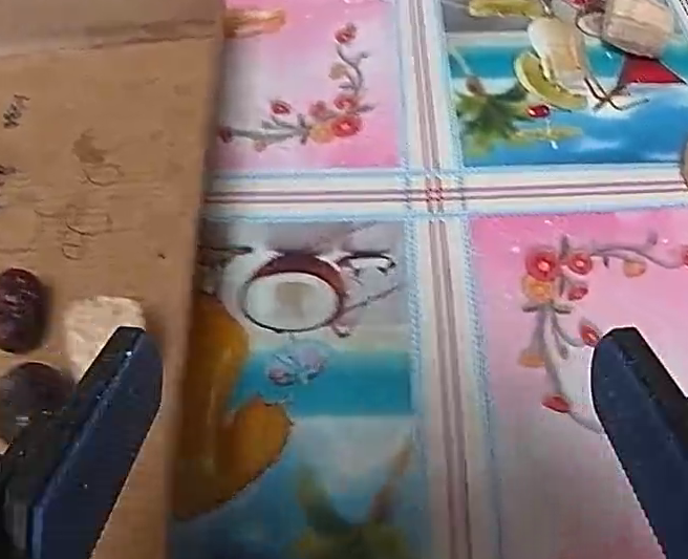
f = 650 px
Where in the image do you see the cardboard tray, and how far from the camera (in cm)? x=130, y=104, 25.4cm
